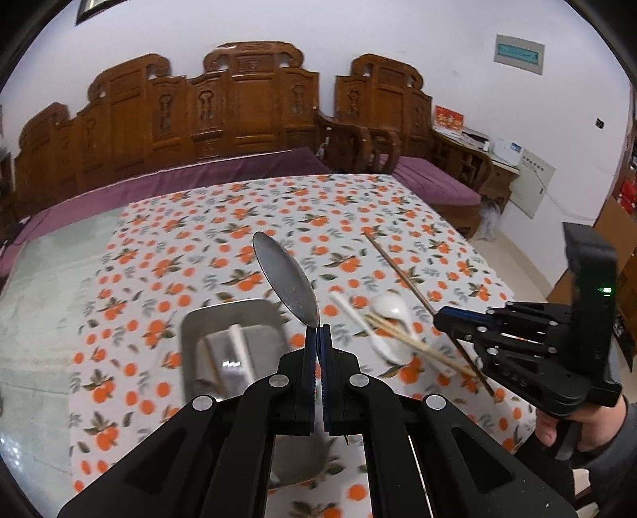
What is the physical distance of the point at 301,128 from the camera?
1.150 m

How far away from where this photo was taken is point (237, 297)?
352 mm

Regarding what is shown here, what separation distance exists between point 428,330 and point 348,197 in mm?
400

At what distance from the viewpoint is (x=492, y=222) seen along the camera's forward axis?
4.822 ft

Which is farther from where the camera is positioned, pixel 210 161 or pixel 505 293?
pixel 210 161

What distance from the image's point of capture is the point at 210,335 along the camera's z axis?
0.294 meters

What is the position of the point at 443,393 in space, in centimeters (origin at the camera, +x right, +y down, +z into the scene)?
(16.6, 16.1, 26.5)

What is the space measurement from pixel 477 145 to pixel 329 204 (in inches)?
61.78

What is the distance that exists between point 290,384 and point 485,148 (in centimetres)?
199.9

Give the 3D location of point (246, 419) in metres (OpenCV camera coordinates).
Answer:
(-0.021, 0.044, 0.060)

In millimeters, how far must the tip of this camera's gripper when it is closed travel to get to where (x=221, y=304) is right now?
182

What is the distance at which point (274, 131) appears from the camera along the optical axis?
3.657 feet

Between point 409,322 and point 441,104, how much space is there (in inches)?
68.04

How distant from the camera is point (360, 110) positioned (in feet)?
3.906

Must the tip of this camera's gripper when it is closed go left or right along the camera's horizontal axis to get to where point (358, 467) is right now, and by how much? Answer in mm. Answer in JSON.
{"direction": "right", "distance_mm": 43}

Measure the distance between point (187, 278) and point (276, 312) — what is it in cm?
18.9

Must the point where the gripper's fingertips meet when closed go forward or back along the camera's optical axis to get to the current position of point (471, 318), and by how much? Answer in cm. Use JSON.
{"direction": "forward", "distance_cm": 4.0}

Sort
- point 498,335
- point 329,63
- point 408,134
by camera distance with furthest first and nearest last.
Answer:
point 408,134, point 329,63, point 498,335

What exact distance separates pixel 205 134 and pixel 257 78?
1.309 feet

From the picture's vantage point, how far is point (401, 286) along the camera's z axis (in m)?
0.400

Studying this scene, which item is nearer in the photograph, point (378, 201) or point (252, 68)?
point (378, 201)

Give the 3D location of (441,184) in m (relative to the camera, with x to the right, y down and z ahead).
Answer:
(0.602, -0.423, 1.034)

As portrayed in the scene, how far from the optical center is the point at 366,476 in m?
0.189

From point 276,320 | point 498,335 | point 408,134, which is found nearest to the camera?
point 498,335

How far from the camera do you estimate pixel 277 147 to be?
3.806ft

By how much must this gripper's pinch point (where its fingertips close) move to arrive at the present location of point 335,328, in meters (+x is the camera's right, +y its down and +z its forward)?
(0.025, 0.044, 0.200)

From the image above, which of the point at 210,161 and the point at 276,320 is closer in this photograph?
the point at 276,320
